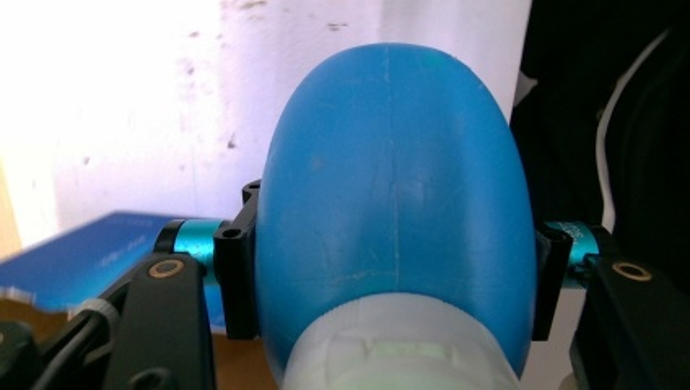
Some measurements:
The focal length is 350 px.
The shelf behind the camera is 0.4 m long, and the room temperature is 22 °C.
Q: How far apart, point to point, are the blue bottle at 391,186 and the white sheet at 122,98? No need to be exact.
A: Around 0.36m.
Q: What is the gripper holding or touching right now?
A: It seems to be gripping a smooth, rounded object that looks like a plastic bottle.
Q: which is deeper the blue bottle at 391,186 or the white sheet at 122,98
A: The white sheet.
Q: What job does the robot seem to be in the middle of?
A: Grasping or moving an object
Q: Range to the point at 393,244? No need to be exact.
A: Around 0.07m.
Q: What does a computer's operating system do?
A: It manages the computer's hardware and lets other programs run on it.
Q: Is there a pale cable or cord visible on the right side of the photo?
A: Yes, a pale cord runs down against the dark area on the right.
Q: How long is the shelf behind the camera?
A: 0.4 m
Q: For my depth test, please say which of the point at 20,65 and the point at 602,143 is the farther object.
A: The point at 602,143.
